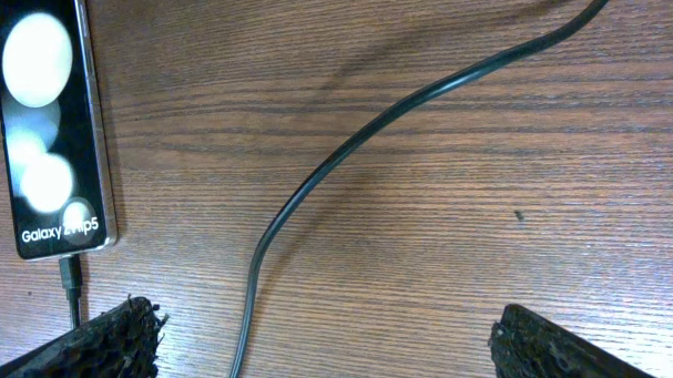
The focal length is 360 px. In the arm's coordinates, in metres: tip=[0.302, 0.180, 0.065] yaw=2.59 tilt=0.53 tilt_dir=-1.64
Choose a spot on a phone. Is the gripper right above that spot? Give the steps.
Phone: at (38, 27)
Going straight down, the gripper lands at: (372, 267)
Offset right in the image ≈ -0.203 m
Offset up in the image ≈ 0.135 m
Image right, in the arm's axes = (cos(yaw), sin(yaw)) = (cos(2.59), sin(2.59)) = (-0.852, 0.524)
Image up, in the arm's axes = (-sin(yaw), cos(yaw)) = (-0.524, -0.852)
Move = offset right × image right + offset up × image up = -0.203 × (-0.852, 0.524) + 0.135 × (-0.524, -0.852) = (0.102, -0.221) m
Target = tip + move = (0.302, 0.180) + (0.102, -0.221) = (0.404, -0.041) m
Length of the move = √(0.102² + (-0.221)²) = 0.243 m
Lined up (within 0.02 m)? 0.243 ≥ 0.02, so no
